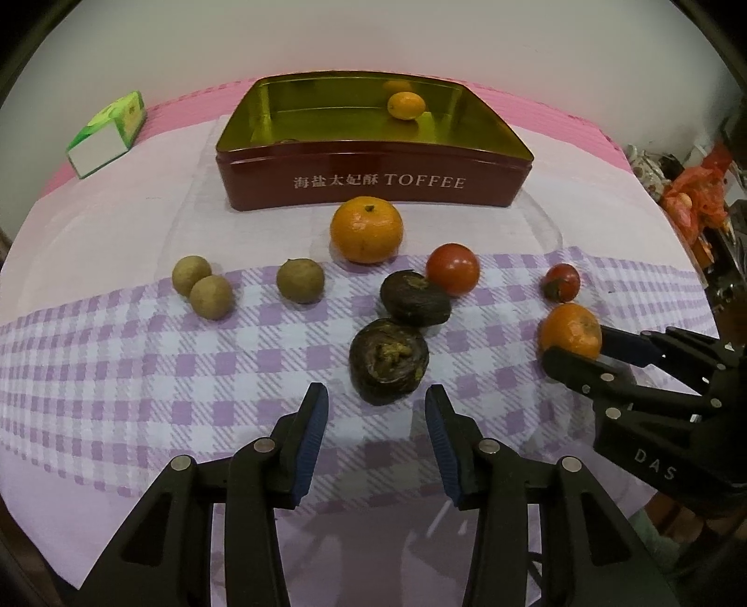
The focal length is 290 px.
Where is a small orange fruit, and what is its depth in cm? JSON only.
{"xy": [367, 228], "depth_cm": 14.7}
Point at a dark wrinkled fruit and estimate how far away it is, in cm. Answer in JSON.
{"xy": [413, 300], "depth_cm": 13.7}
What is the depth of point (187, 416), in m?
0.120
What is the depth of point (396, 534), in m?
0.108
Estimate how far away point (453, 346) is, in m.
0.154
